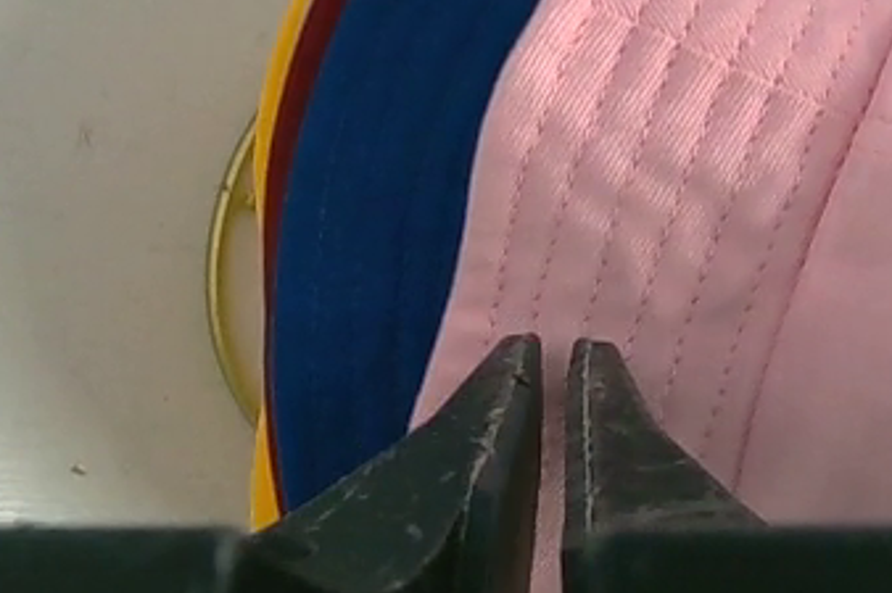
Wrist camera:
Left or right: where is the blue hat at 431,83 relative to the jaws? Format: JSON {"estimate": "left"}
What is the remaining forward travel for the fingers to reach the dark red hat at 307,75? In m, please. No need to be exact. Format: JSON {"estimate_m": 0.05}
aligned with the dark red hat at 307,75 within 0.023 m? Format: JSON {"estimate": false}
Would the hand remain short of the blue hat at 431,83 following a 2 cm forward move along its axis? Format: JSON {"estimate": true}
